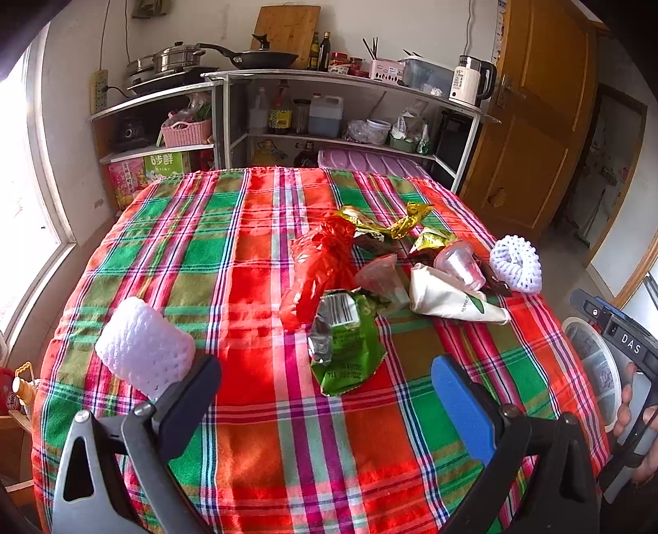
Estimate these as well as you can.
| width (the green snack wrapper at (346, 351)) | 0.05 meters |
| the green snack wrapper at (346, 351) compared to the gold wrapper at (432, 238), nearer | the green snack wrapper |
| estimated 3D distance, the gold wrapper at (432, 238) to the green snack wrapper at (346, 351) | 0.16 meters |
